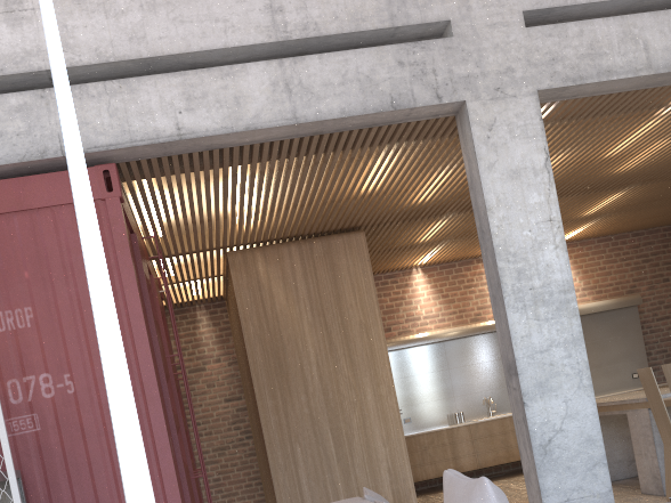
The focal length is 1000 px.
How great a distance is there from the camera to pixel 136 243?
7935 mm

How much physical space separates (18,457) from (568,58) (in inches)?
183

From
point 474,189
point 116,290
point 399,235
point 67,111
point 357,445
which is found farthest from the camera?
point 399,235

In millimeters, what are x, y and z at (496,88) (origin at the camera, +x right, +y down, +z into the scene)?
(1132, -1118, 7249)

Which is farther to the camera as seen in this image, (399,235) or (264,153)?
(399,235)

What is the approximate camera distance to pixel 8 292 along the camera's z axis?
6.74m

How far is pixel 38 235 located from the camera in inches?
269

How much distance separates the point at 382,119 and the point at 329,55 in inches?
21.9

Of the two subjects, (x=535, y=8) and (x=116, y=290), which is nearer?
(x=116, y=290)

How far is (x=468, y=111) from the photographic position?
719 centimetres

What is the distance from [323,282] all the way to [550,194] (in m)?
4.09

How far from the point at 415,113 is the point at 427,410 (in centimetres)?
771

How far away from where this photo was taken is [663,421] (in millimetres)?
8050

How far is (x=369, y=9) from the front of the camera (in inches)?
285

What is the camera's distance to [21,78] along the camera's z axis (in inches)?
275

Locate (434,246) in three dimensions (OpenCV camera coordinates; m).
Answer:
(1.31, -0.06, 13.41)

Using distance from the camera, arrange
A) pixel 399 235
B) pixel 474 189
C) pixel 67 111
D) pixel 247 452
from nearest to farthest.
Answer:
pixel 67 111 < pixel 474 189 < pixel 399 235 < pixel 247 452

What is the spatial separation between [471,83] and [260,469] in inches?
325

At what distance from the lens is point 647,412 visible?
879 cm

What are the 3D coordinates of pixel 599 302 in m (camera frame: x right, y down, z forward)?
(3.90, 0.73, 14.68)

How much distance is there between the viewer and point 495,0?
7.36 m

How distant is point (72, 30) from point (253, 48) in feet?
3.81

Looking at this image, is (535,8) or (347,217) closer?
(535,8)
